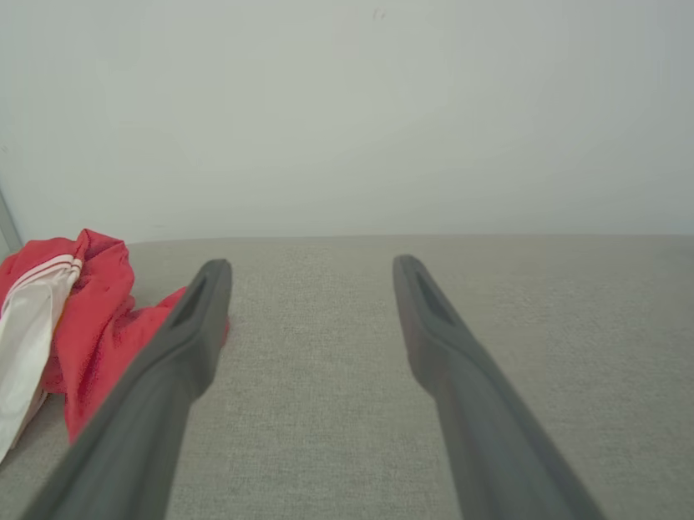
Query: How far back from the lens is the garment at pixel (91, 337)?
Result: From where the picture was taken, the garment at pixel (91, 337) is about 24.8 centimeters away.
Query: Hey, which is nearer the camera, the spot at (21, 413) or the spot at (270, 290)?
Result: Depth-wise, of the spot at (21, 413) and the spot at (270, 290), the nearer is the spot at (21, 413).
Query: What is the distance between the spot at (150, 184) and the garment at pixel (91, 337), measured point to point?
Result: The vector from the spot at (150, 184) to the garment at pixel (91, 337) has a length of 48.8 centimeters.
Query: Checking: how far is the spot at (370, 169) from my camera right now?
Result: Along the camera's viewing axis, the spot at (370, 169) is 64.9 centimeters out.
Query: Please tell me the depth of the spot at (150, 184) as seen from the camera.
Result: The spot at (150, 184) sits 66.8 centimeters from the camera.
